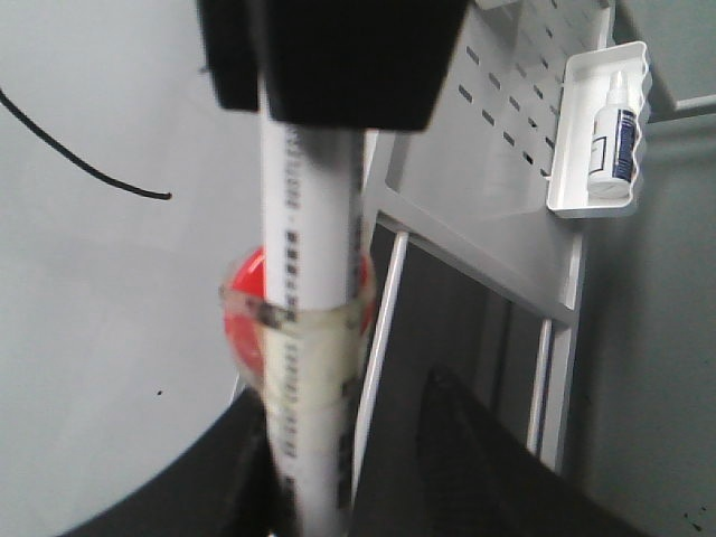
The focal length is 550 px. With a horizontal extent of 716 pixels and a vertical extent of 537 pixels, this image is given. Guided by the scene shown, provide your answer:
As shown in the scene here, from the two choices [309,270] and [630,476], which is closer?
[309,270]

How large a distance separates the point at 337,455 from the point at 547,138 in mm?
580

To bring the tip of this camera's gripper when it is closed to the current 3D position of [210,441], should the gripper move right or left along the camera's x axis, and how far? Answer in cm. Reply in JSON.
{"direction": "left", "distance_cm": 2.2}

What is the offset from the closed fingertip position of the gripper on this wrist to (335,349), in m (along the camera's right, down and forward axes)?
(-0.003, -0.018, -0.034)

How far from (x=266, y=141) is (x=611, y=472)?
38.98 inches

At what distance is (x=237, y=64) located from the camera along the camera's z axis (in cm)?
7.6

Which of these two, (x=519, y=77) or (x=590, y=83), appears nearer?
(x=519, y=77)

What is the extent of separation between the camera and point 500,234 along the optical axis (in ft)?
1.704

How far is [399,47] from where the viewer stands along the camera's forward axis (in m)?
0.065

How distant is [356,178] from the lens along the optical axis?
75mm

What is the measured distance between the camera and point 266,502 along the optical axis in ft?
0.323

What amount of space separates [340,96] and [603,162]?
0.552 meters

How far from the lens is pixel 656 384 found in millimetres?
891

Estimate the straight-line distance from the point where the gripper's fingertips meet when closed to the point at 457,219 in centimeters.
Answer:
35.7

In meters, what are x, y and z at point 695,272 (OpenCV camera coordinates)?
(0.553, 0.043, 0.914)

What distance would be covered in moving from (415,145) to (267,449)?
1.155 feet

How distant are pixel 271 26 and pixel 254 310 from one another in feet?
0.138

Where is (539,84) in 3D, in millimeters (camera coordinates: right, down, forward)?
(195, -174, 597)

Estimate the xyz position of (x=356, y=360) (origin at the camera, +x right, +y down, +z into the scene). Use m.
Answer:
(0.000, 0.018, 0.087)

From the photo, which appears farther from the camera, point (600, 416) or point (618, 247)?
point (618, 247)

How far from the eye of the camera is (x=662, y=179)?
100.5 cm

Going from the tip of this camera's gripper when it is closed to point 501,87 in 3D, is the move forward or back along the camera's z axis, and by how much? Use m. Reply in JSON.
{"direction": "forward", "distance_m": 0.416}

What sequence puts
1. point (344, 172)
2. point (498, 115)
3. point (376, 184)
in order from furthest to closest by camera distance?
1. point (498, 115)
2. point (376, 184)
3. point (344, 172)

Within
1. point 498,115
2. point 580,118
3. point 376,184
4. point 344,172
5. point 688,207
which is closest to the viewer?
point 344,172

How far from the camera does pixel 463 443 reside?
0.092 metres

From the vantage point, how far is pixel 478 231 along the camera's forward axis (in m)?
0.486
